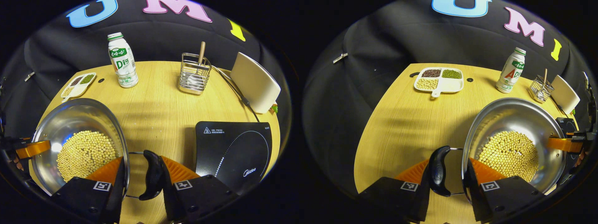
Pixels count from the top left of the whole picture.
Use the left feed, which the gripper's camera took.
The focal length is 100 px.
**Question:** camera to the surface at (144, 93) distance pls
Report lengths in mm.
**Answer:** Roughly 298 millimetres.

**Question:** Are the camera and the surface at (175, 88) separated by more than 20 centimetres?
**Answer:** Yes

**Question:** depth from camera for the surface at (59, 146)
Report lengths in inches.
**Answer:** It's about 6.8 inches away.

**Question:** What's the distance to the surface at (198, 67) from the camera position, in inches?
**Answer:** The surface at (198, 67) sits about 7.8 inches away.

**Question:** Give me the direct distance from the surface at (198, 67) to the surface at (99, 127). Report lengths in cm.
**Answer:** They're about 27.1 centimetres apart.

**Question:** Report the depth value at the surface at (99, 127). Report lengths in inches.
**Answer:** Close to 7.5 inches.

